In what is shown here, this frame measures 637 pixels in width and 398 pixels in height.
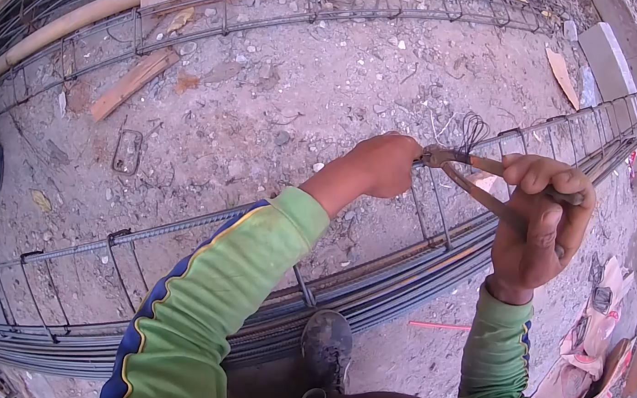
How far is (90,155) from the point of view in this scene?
0.491 meters

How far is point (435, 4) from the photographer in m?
0.648

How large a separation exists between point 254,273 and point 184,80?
525 mm

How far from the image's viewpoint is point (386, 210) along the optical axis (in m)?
0.614

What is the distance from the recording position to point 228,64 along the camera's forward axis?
56.6 cm

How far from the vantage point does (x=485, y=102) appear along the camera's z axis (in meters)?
0.672

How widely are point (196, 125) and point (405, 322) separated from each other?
0.640m

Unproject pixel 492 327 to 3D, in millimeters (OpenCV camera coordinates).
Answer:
(190, 151, 248)

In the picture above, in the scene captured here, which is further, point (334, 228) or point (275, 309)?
point (334, 228)

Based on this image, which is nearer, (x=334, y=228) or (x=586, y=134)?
(x=334, y=228)

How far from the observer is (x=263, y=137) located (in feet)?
1.876

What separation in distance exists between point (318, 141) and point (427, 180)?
27.5cm

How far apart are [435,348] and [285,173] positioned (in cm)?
56.1

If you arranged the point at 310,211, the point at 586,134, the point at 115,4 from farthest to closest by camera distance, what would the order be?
the point at 586,134 > the point at 115,4 > the point at 310,211

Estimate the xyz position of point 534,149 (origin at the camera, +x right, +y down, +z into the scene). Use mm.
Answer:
(676, -136, 682)

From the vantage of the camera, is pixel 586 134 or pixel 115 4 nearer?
pixel 115 4

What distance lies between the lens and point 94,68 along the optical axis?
1.616 feet

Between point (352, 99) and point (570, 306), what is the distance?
3.604ft

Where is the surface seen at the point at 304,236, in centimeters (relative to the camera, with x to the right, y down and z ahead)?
(-1.2, 3.4, 25.4)

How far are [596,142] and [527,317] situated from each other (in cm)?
116.6

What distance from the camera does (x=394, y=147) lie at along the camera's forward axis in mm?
317

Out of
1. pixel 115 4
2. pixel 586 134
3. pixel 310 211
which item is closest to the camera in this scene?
pixel 310 211

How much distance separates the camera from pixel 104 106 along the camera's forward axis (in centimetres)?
48.5
